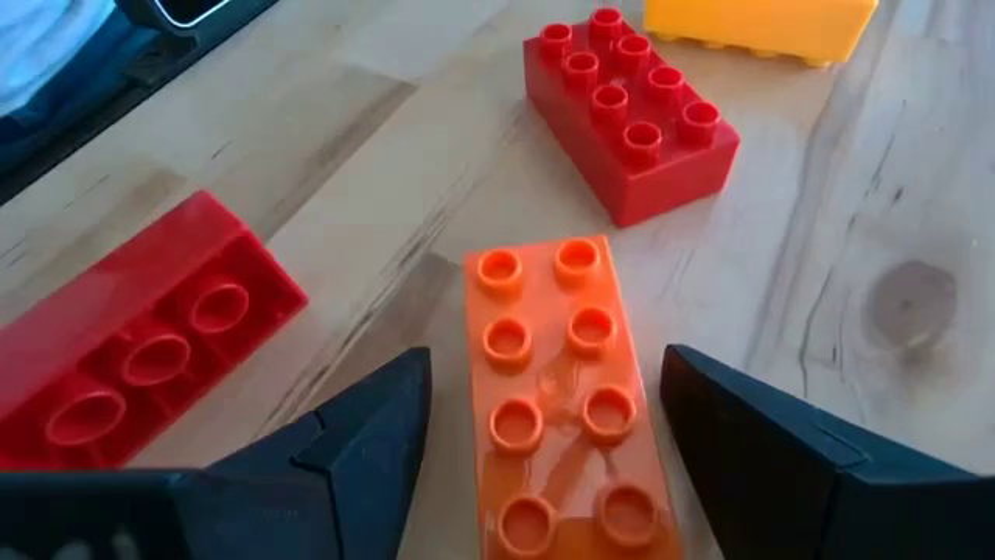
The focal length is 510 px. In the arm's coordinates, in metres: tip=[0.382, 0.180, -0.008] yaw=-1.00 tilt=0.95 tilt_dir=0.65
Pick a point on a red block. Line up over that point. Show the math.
Red block: pixel (631, 101)
Spot straight below the gripper: (555, 367)
Gap right in the image ≈ 0.023 m
Gap up in the image ≈ 0.066 m
Image right, in the arm's axes = (cos(yaw), sin(yaw)) = (cos(-1.00), sin(-1.00)) = (0.540, -0.841)
Image up, in the arm's axes = (-sin(yaw), cos(yaw)) = (0.841, 0.540)
Move = gap right * image right + gap up * image up = 0.023 * (0.540, -0.841) + 0.066 * (0.841, 0.540) = (0.068, 0.016) m
Target = tip + move = (0.382, 0.180) + (0.068, 0.016) = (0.450, 0.196) m
Distance to move = sqrt(0.068^2 + 0.016^2) = 0.070 m
Lined up to begin with (within 0.02 m)? 0.070 >= 0.02, so no
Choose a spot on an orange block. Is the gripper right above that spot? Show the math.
Orange block: pixel (568, 395)
Spot straight below the gripper: (555, 367)
Gap right in the image ≈ 0.002 m
Gap up in the image ≈ -0.012 m
Image right, in the arm's axes = (cos(yaw), sin(yaw)) = (cos(-1.00), sin(-1.00)) = (0.540, -0.841)
Image up, in the arm's axes = (-sin(yaw), cos(yaw)) = (0.841, 0.540)
Move = gap right * image right + gap up * image up = 0.002 * (0.540, -0.841) + (-0.012) * (0.841, 0.540) = (-0.009, -0.008) m
Target = tip + move = (0.382, 0.180) + (-0.009, -0.008) = (0.373, 0.172) m
Distance to move = sqrt((-0.009)^2 + (-0.008)^2) = 0.012 m
Lined up (within 0.02 m)? 0.012 < 0.02, so yes
